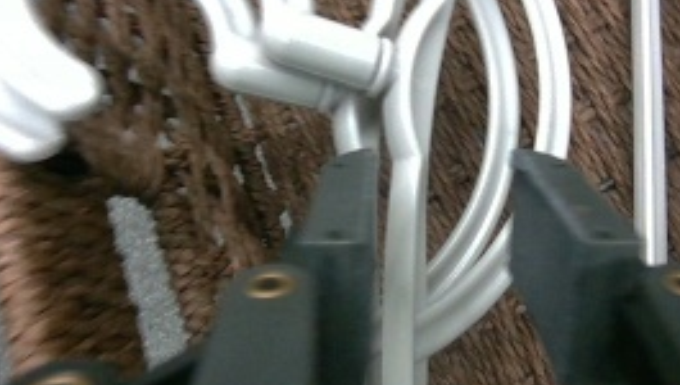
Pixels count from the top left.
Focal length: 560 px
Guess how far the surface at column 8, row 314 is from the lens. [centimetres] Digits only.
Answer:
10.2
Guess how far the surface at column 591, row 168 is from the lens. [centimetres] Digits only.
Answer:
18.1
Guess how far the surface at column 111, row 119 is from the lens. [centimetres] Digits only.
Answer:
14.6
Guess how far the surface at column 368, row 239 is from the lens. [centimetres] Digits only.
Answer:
7.6
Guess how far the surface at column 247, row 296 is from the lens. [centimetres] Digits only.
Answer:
7.0
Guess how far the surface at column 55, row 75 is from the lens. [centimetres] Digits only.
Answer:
10.4
